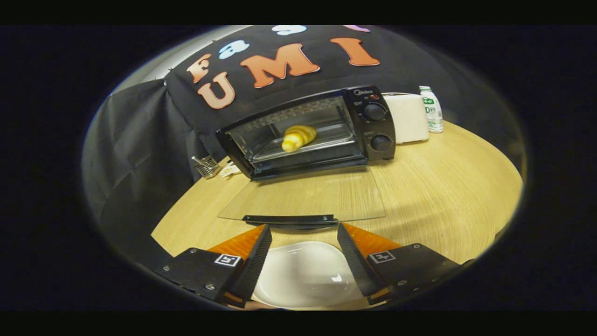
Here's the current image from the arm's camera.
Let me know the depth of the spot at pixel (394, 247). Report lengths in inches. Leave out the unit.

3.2

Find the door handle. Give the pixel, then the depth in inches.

(290, 219), 7.7 in

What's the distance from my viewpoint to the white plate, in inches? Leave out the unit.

6.2

